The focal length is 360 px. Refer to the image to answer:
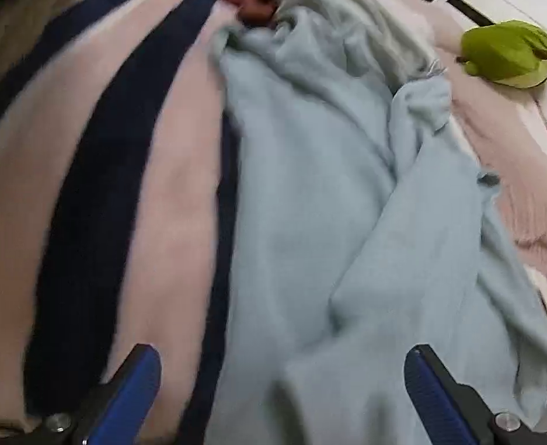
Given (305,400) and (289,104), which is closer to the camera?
(305,400)

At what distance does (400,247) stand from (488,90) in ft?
2.36

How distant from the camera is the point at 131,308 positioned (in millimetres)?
117

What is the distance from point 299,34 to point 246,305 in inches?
10.80

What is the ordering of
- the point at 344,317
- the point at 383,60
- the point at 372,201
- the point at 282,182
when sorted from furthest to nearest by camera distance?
the point at 383,60, the point at 372,201, the point at 282,182, the point at 344,317

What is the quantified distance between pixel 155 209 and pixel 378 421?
13.0cm

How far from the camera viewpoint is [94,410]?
69 millimetres

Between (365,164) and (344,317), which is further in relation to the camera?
(365,164)

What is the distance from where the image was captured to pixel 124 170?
139 mm

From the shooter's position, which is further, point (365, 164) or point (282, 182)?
point (365, 164)

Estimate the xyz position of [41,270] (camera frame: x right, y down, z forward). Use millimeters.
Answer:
(-81, 15, 105)

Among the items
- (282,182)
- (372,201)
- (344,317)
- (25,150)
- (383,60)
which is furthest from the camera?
(383,60)

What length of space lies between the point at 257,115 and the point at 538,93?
3.430 ft

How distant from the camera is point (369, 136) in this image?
10.67 inches

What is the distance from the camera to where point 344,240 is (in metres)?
0.18

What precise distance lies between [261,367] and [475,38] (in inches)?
36.14

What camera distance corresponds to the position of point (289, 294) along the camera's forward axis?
14.8 cm

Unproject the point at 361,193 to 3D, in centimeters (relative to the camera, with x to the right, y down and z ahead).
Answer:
(5.4, -1.9, 21.9)

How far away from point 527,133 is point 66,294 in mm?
848

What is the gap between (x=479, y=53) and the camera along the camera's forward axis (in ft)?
2.29

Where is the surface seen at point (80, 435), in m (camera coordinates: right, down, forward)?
(-0.043, 0.045, 0.060)

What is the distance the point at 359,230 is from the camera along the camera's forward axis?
195 mm

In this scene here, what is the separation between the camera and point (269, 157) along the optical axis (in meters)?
0.19
